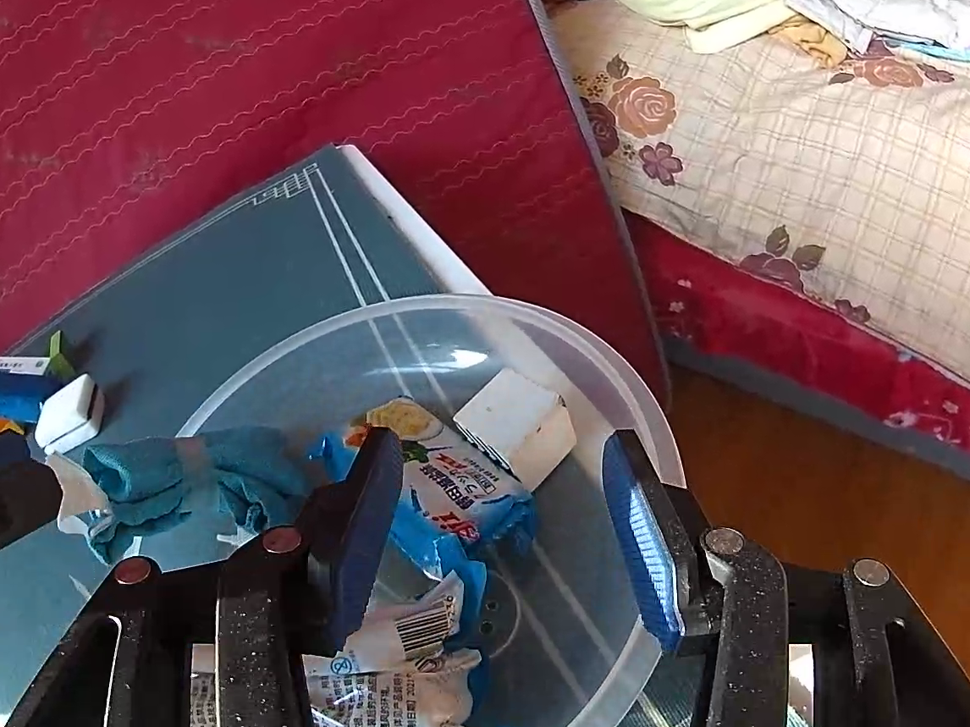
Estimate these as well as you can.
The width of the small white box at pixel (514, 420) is 0.039 meters.
